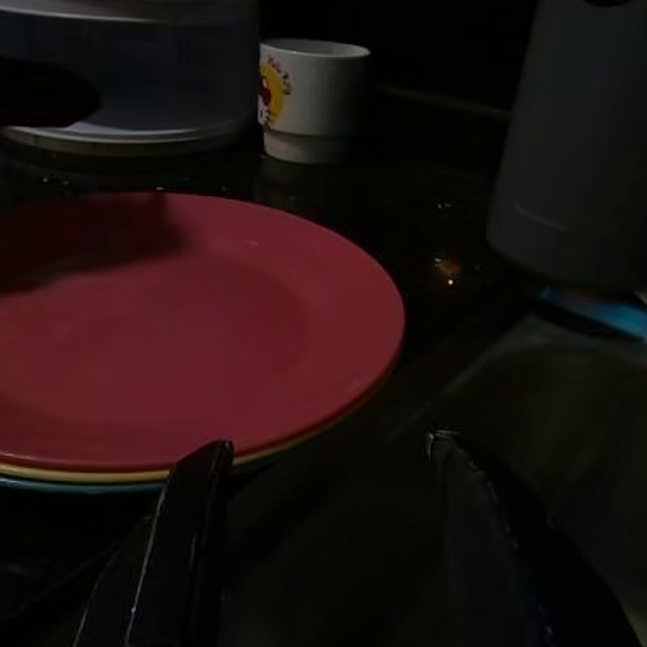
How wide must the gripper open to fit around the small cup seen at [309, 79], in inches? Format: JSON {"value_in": 3.0}
